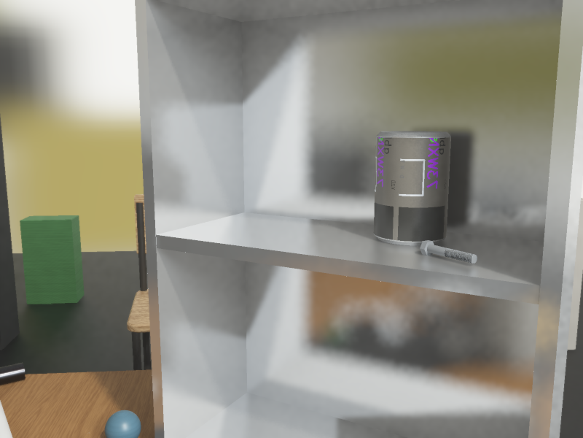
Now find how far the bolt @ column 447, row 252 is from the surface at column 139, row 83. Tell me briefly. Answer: I get 0.353 meters.
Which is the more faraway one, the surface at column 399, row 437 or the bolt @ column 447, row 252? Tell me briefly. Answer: Looks like the surface at column 399, row 437.
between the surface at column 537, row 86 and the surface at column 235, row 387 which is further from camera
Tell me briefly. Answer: The surface at column 235, row 387 is the farther one.
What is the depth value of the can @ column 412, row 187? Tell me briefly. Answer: I'd say 0.546 meters.
